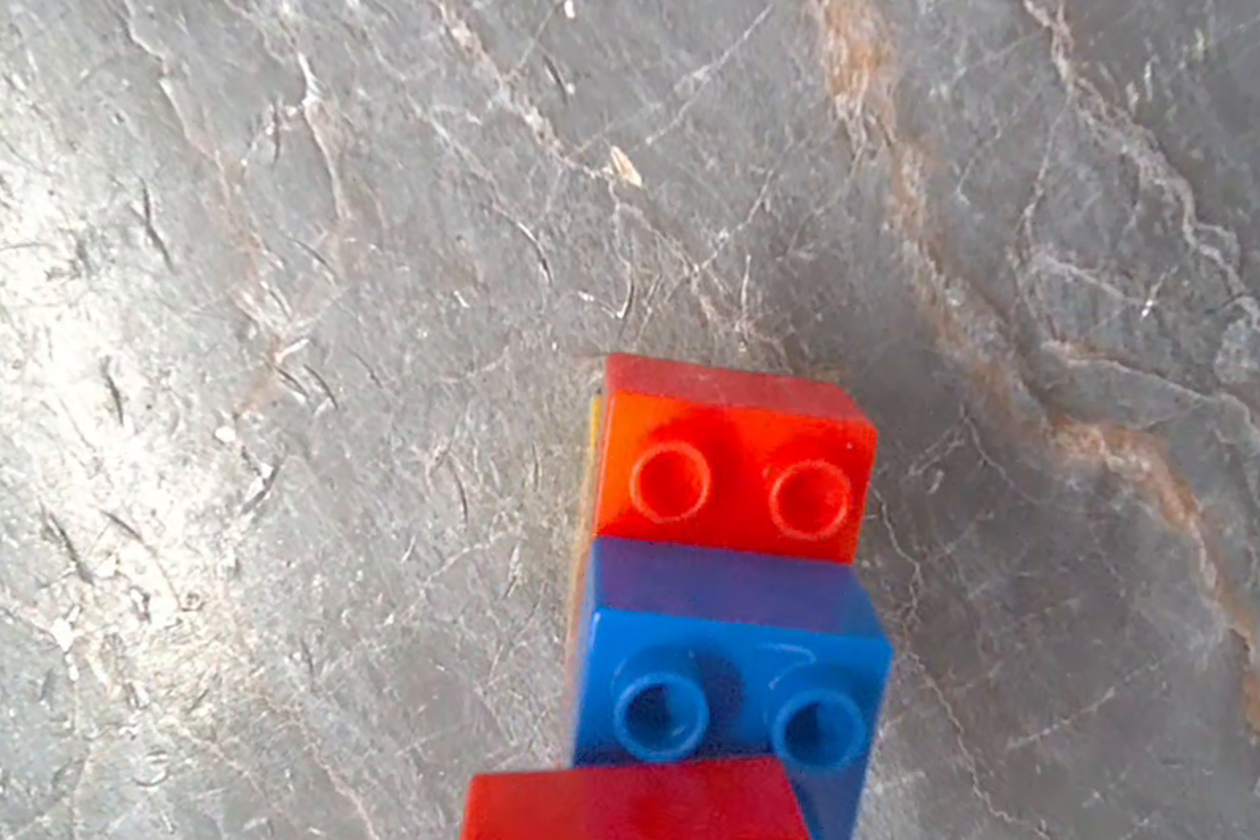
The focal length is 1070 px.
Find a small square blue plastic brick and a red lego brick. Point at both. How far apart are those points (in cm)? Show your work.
Small square blue plastic brick: at (724, 647), depth: about 10.7 cm
Red lego brick: at (733, 461), depth: about 12.2 cm
Offset across the image: about 1.7 cm
Depth offset = 12.2 - 10.7 = 1.5 cm
Straight-line distance = sqrt(offset across the image^2 + depth offset^2) = sqrt(1.7^2 + 1.5^2) = 2.3 cm
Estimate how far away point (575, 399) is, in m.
0.182
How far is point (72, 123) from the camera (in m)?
0.168
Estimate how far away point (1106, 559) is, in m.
0.192
